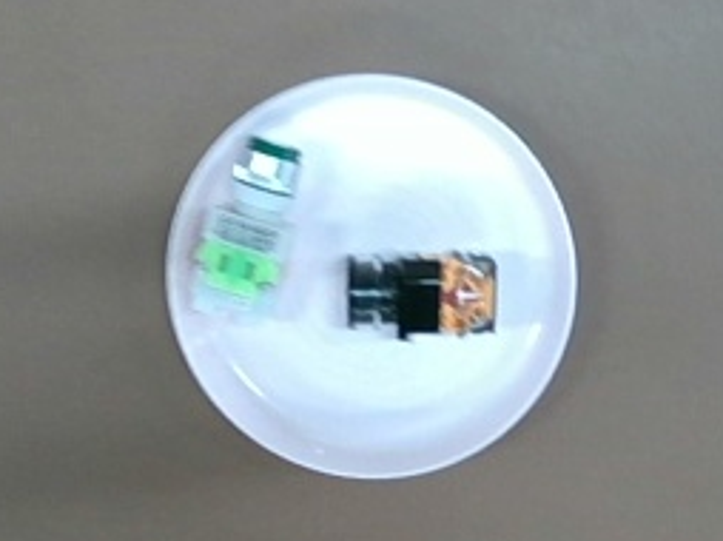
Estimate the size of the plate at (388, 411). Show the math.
Actual span ≈ 18.7 cm
Opposite edges: (166, 277), (579, 277)
Span in pixels = 579 − 166 = 413 px
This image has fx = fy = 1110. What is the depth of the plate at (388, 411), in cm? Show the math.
Depth = focal length × actual span ÷ span in pixels = 1110 × 18.7 ÷ 413 = 50.3 cm
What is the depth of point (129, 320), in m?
0.523
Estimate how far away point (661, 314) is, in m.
0.520
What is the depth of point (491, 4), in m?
0.490
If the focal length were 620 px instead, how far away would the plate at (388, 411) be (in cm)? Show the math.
Depth = focal length × actual span ÷ span in pixels = 620 × 18.7 ÷ 413 = 28.1 cm
